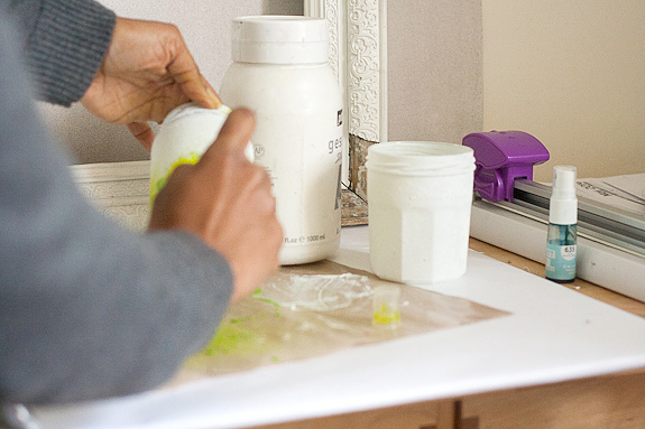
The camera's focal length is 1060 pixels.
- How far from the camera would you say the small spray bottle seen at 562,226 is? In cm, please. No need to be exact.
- The small spray bottle seen at 562,226 appears at a camera distance of 81 centimeters.
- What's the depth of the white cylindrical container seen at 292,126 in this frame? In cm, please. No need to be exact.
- In this image, the depth of the white cylindrical container seen at 292,126 is roughly 82 centimeters.
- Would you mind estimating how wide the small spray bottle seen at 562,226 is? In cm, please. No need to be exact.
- The small spray bottle seen at 562,226 is approximately 2 centimeters in width.
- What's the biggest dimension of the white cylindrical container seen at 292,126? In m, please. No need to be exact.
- Measured end to end, the white cylindrical container seen at 292,126 is approximately 0.19 meters.
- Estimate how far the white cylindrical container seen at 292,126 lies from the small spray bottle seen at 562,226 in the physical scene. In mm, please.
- Measured point to point, the small spray bottle seen at 562,226 and the white cylindrical container seen at 292,126 are 221 millimeters apart.
